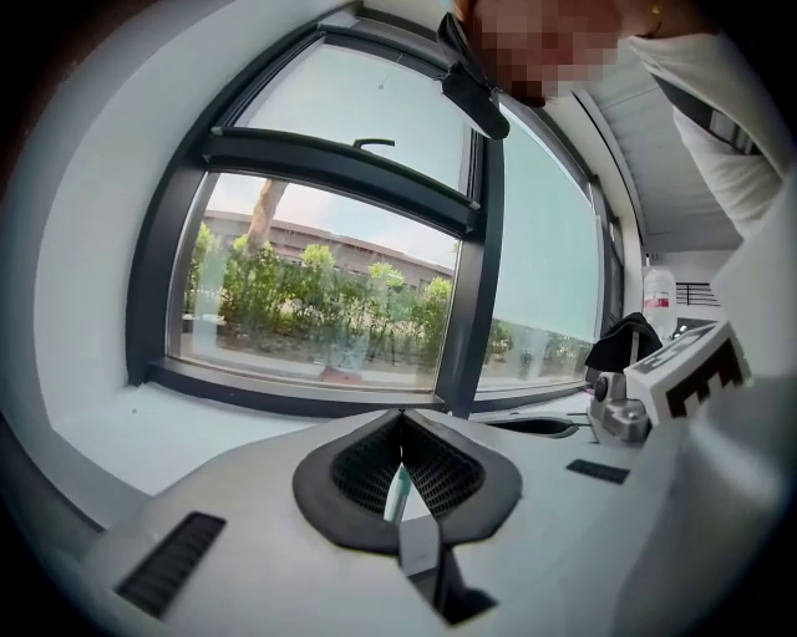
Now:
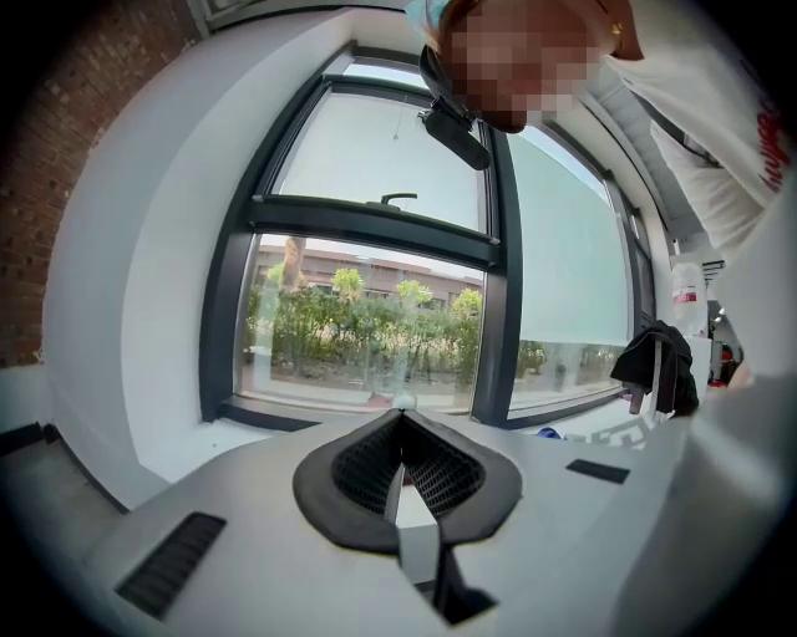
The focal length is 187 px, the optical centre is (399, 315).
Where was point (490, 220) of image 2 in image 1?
[471, 183]
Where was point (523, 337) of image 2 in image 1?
[495, 316]
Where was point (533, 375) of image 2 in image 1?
[498, 362]
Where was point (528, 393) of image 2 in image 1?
[493, 379]
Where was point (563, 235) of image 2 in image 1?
[544, 222]
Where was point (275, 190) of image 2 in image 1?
[239, 124]
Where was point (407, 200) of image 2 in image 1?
[383, 147]
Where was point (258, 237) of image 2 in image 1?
[211, 176]
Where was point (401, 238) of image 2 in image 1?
[372, 185]
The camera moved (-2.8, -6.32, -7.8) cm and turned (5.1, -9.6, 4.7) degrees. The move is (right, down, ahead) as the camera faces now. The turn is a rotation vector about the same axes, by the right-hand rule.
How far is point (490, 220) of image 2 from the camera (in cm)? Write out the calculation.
Match in image 1: (471, 183)
Lens distortion: too large to triangulate
Estimated depth ≈ 60.8 cm
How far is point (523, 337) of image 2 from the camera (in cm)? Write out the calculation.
Match in image 1: (495, 316)
Lens distortion: too large to triangulate
Estimated depth ≈ 69.9 cm
